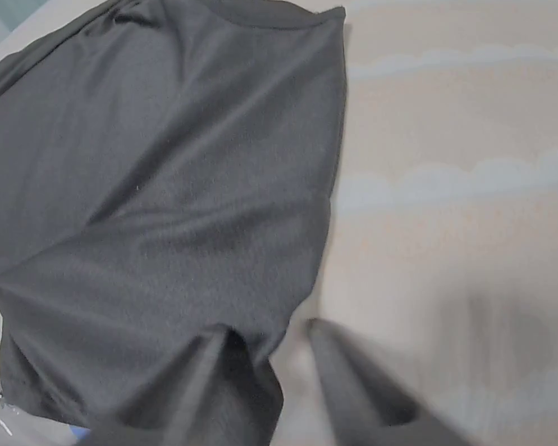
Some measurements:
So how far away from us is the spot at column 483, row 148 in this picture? 10.1 cm
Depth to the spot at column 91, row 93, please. 18.6 cm
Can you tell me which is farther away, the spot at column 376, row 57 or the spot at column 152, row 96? the spot at column 152, row 96
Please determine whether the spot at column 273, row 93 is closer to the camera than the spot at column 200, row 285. no
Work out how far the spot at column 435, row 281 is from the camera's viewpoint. 8.9 cm
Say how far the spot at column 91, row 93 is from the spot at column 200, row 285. 19.5 cm
